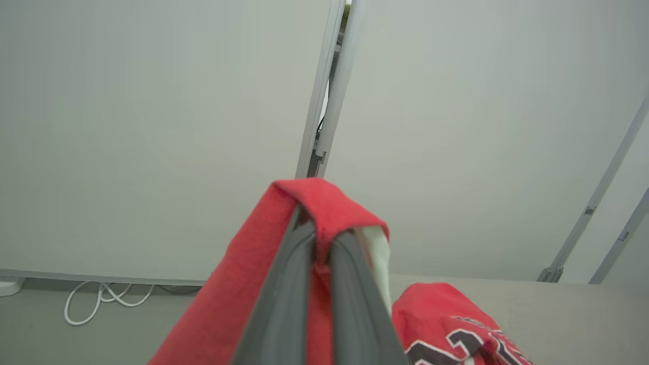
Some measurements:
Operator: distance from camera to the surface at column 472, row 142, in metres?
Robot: 0.727
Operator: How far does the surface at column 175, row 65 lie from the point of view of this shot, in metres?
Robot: 0.499
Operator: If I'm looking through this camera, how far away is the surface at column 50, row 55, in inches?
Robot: 17.4
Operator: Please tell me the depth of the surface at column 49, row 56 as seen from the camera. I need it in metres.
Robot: 0.443
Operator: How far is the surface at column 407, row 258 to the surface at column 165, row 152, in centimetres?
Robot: 78.6
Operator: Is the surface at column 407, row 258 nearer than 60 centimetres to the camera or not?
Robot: no
